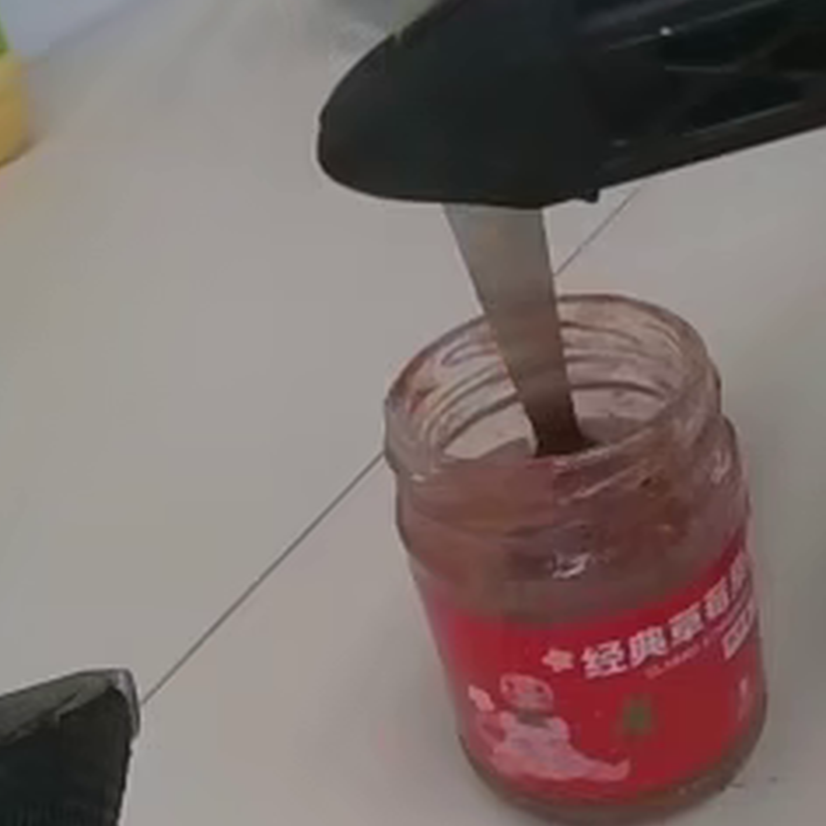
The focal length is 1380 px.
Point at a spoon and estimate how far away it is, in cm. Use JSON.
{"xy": [519, 316], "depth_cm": 20.8}
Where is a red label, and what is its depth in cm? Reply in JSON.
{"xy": [579, 617], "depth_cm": 21.0}
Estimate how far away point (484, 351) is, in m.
0.223
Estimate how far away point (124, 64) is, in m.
0.658
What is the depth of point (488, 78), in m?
0.171
